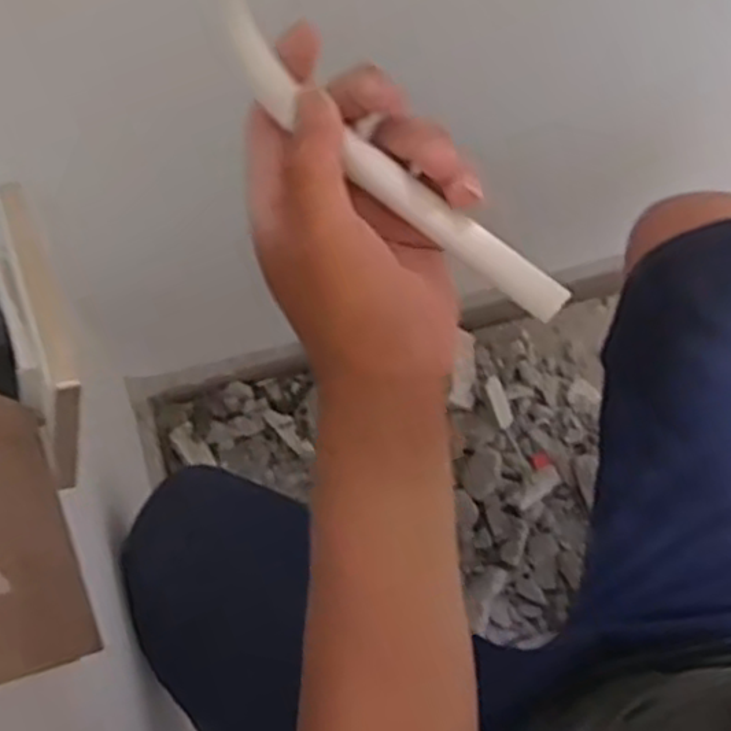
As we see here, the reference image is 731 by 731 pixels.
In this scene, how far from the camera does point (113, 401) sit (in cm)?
87.0

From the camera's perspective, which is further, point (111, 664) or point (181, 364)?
point (181, 364)

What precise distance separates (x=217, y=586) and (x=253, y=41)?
0.39 m

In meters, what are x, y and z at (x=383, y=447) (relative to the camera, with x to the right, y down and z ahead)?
(0.007, 0.034, 0.364)

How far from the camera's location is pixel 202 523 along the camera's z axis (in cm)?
62.3

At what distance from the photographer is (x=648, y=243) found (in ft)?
2.17

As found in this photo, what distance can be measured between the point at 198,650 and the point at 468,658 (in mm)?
255

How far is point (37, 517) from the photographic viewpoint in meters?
0.27

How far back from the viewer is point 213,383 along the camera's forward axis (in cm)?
94.0

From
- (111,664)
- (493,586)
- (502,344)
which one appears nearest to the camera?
(111,664)

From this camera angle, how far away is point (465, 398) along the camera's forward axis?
939mm

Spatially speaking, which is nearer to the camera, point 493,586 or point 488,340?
point 493,586

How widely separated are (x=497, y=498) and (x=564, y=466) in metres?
0.09

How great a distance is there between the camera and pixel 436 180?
0.36 meters

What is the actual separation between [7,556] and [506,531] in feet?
2.33

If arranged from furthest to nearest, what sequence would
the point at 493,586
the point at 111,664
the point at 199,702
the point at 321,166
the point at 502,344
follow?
1. the point at 502,344
2. the point at 493,586
3. the point at 199,702
4. the point at 111,664
5. the point at 321,166

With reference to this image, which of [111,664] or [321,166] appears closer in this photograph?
[321,166]

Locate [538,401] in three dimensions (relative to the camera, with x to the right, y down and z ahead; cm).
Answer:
(18.6, 3.9, 96.5)

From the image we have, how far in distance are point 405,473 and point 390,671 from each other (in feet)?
0.29

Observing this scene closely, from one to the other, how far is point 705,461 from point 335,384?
33.1 cm

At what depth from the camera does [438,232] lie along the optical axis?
0.36m

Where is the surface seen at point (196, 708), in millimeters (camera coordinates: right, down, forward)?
(-115, 234, 600)

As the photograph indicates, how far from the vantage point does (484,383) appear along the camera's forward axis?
95.1 cm
